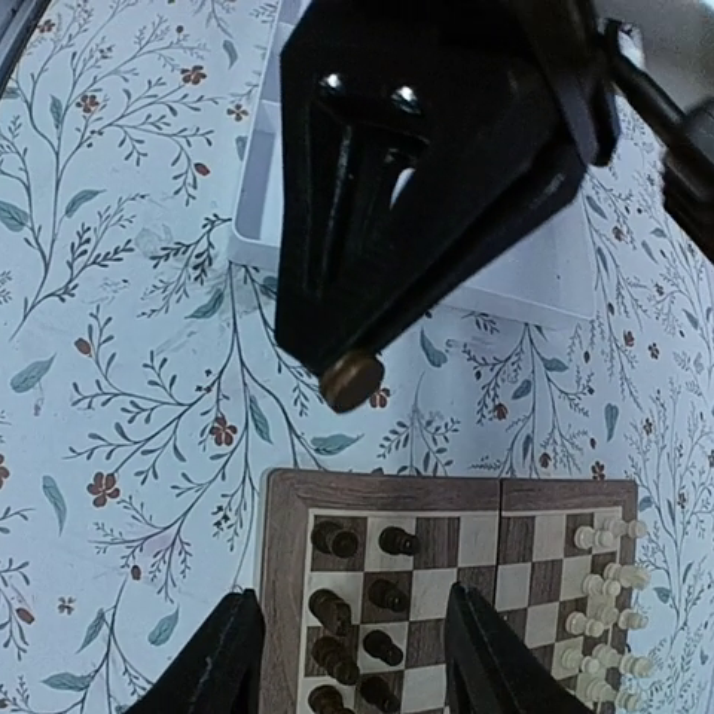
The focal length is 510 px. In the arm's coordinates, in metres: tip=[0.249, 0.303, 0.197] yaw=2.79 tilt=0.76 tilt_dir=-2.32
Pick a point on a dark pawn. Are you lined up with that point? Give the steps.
Dark pawn: pixel (377, 643)
Going straight down, the gripper lands at: (233, 529)
Offset right in the picture ≈ 0.072 m
Offset up in the picture ≈ -0.064 m
Picture right, in the arm's axes = (cos(yaw), sin(yaw)) = (cos(2.79), sin(2.79)) = (-0.939, 0.344)
Picture up, in the arm's axes = (-sin(yaw), cos(yaw)) = (-0.344, -0.939)
Move = offset right × picture right + offset up × picture up = 0.072 × (-0.939, 0.344) + (-0.064) × (-0.344, -0.939) = (-0.046, 0.085) m
New position = tip + move = (0.249, 0.303) + (-0.046, 0.085) = (0.203, 0.388) m
Distance to move = √((-0.046)² + 0.085²) = 0.097 m
Lined up (within 0.02 m)? 0.097 ≥ 0.02, so no
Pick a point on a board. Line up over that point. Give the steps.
Board: pixel (496, 536)
Going straight down, the gripper lands at: (233, 529)
Offset right in the picture ≈ 0.153 m
Offset up in the picture ≈ -0.012 m
Picture right, in the arm's axes = (cos(yaw), sin(yaw)) = (cos(2.79), sin(2.79)) = (-0.939, 0.344)
Picture up, in the arm's axes = (-sin(yaw), cos(yaw)) = (-0.344, -0.939)
Move = offset right × picture right + offset up × picture up = 0.153 × (-0.939, 0.344) + (-0.012) × (-0.344, -0.939) = (-0.140, 0.064) m
New position = tip + move = (0.249, 0.303) + (-0.140, 0.064) = (0.109, 0.367) m
Distance to move = √((-0.140)² + 0.064²) = 0.154 m
Lined up to begin with (within 0.02 m)? 0.154 ≥ 0.02, so no
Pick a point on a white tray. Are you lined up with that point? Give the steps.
White tray: pixel (539, 283)
Going straight down, the gripper lands at: (233, 529)
Offset right in the picture ≈ 0.227 m
Offset up in the picture ≈ 0.169 m
Picture right, in the arm's axes = (cos(yaw), sin(yaw)) = (cos(2.79), sin(2.79)) = (-0.939, 0.344)
Picture up, in the arm's axes = (-sin(yaw), cos(yaw)) = (-0.344, -0.939)
Move = offset right × picture right + offset up × picture up = 0.227 × (-0.939, 0.344) + 0.169 × (-0.344, -0.939) = (-0.271, -0.081) m
New position = tip + move = (0.249, 0.303) + (-0.271, -0.081) = (-0.022, 0.222) m
Distance to move = √((-0.271)² + (-0.081)²) = 0.283 m
Lined up (within 0.02 m)? 0.283 ≥ 0.02, so no
